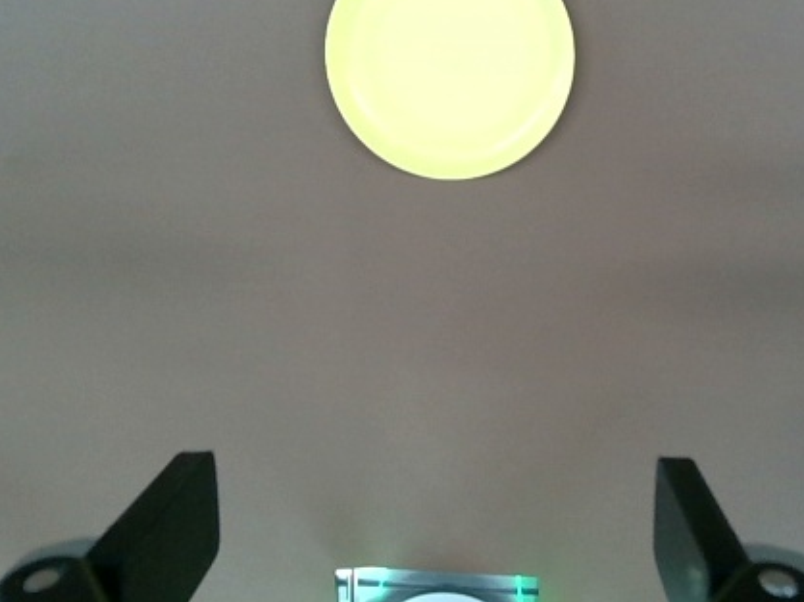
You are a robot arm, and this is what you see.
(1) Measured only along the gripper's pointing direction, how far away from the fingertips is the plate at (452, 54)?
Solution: 420 mm
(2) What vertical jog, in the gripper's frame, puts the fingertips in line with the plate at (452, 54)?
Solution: 126 mm up
